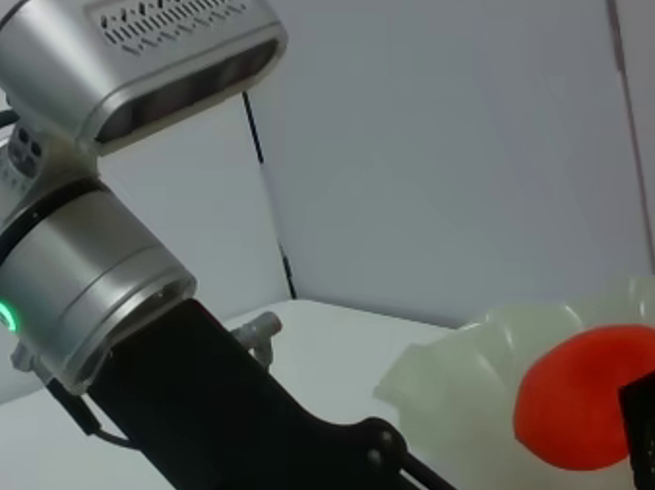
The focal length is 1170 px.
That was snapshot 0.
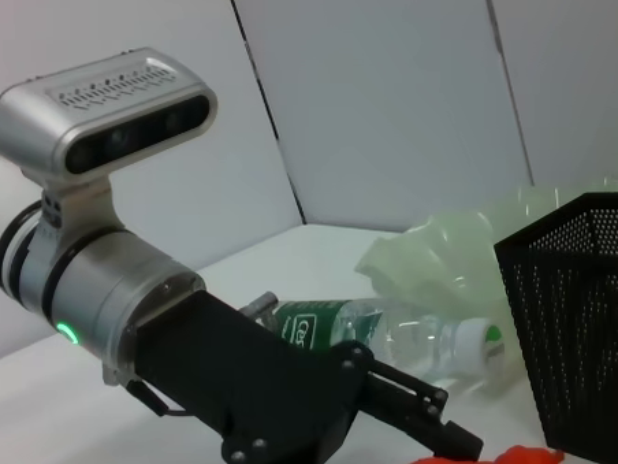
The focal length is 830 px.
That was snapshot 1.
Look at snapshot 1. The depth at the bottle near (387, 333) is 19.2 in.
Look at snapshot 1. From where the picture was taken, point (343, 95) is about 33.8 in away.
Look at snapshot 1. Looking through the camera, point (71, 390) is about 28.3 in away.
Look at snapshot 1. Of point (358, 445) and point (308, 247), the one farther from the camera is point (308, 247).
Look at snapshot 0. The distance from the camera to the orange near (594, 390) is 20.3 in.
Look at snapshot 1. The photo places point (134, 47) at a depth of 36.1 in.
